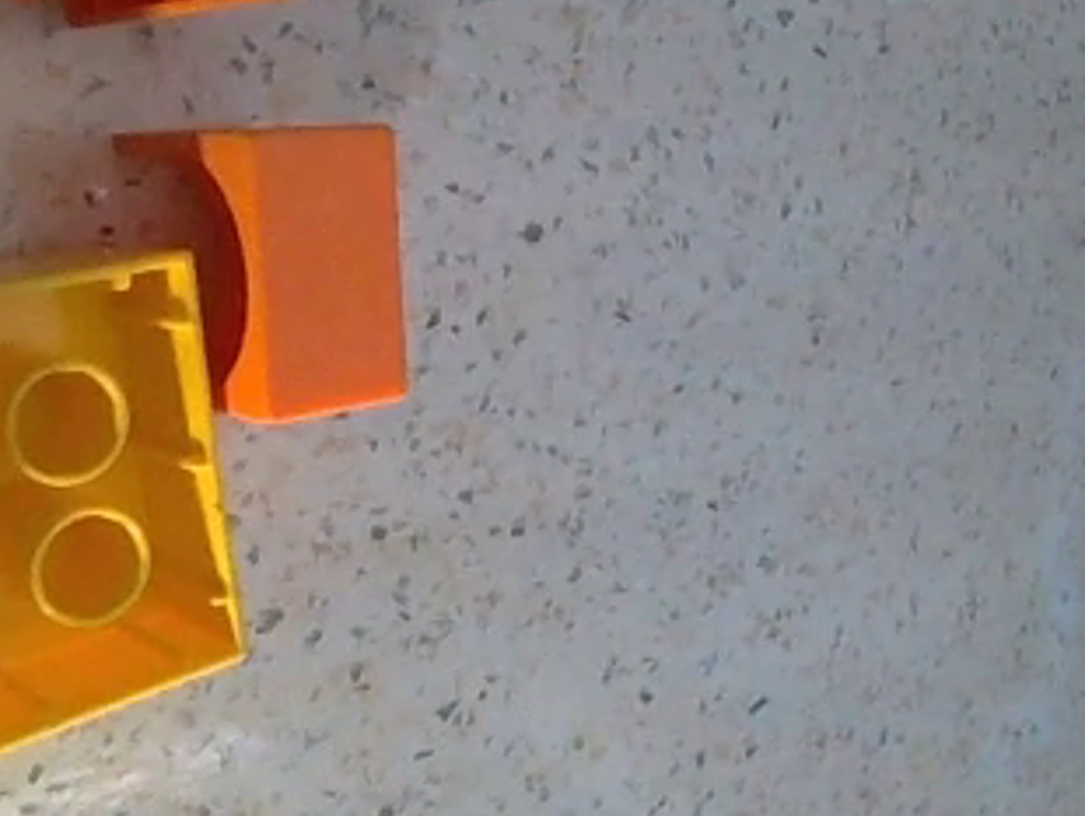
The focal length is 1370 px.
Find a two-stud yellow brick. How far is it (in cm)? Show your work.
Location: (50, 502)
Endpoints: (8, 266), (71, 724)
Span in the image = √((71 − 8)² + (724 − 266)²) = 462 px
Real span ≈ 4.9 cm
Depth = focal length × real span / span in the image = 1370 × 4.9 / 462 = 14.5 cm
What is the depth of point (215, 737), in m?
0.18
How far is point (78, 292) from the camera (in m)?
0.14
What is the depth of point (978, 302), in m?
0.30
